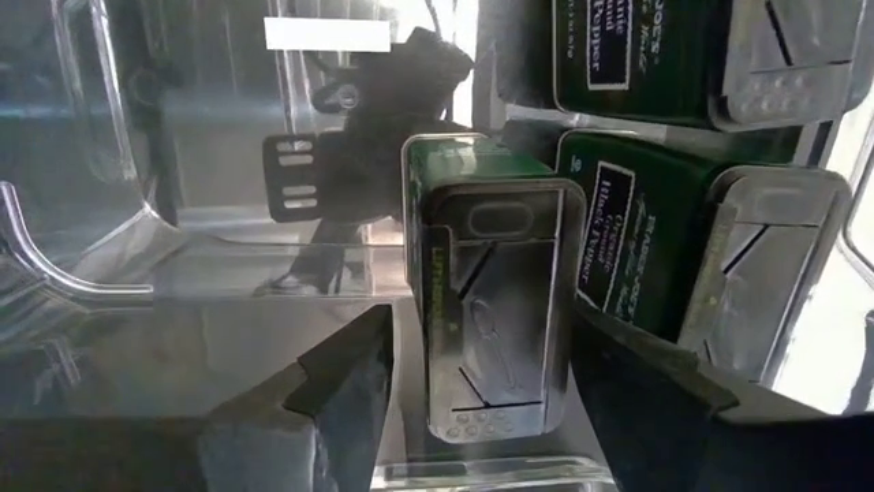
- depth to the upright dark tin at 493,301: 87 mm.
